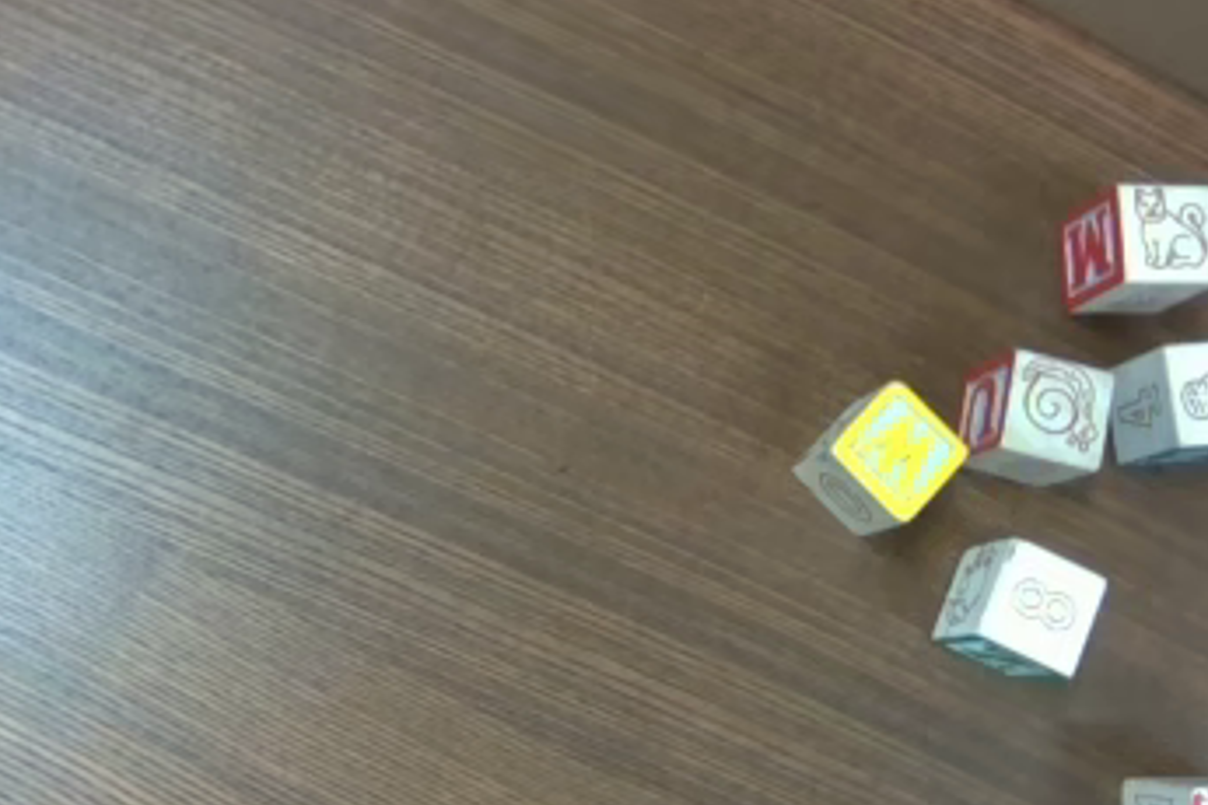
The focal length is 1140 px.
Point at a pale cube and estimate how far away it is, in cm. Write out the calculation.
Position in the image: (1020, 610)
Edge pixels: (997, 666), (1045, 549)
Size in pixels = √((1045 − 997)² + (666 − 549)²) = 126 px
Actual size ≈ 3.5 cm
Distance from the camera = focal length × actual size / size in pixels = 1140 × 3.5 / 126 = 31.7 cm
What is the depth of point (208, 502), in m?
0.328
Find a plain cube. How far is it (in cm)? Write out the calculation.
Position in the image: (1034, 397)
Edge pixels: (1025, 480), (1045, 355)
Size in pixels = √((1045 − 1025)² + (480 − 355)²) = 127 px
Actual size ≈ 3.6 cm
Distance from the camera = focal length × actual size / size in pixels = 1140 × 3.6 / 127 = 32.3 cm
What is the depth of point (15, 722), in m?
0.317
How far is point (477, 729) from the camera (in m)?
0.327
